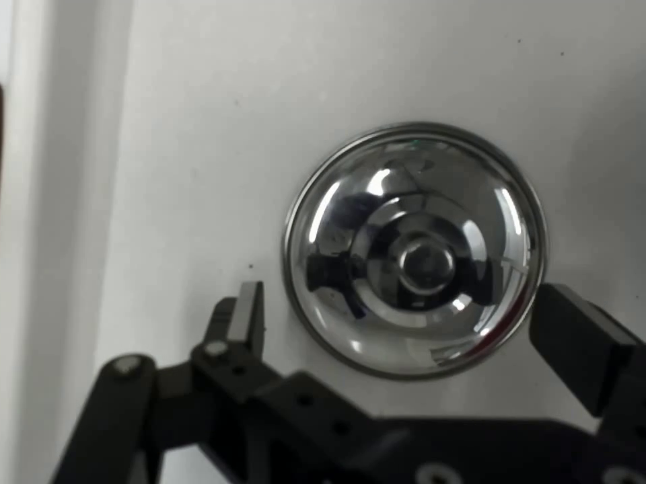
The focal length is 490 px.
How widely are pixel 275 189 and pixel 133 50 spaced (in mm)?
69

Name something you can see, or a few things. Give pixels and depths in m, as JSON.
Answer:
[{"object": "silver lid", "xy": [416, 252], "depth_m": 0.174}]

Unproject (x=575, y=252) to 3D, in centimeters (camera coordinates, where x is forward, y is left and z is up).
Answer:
(18.1, -9.0, -0.4)

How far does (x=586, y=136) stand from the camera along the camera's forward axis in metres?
0.175

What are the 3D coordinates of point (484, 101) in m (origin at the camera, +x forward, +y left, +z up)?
(0.173, -0.055, 0.049)

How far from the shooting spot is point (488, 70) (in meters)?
0.171

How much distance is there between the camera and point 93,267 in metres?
0.181

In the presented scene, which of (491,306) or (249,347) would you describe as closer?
(249,347)

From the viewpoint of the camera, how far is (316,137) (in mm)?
174

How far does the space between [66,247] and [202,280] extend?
49mm

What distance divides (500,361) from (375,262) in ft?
0.203

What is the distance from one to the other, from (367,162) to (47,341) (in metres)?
0.131

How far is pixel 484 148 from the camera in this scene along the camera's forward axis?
17.4 cm

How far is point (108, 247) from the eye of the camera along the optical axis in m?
0.180

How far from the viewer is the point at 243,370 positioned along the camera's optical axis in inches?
4.23

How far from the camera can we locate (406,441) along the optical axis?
0.261 feet

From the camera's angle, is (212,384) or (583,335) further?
(583,335)

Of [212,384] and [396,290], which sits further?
[396,290]
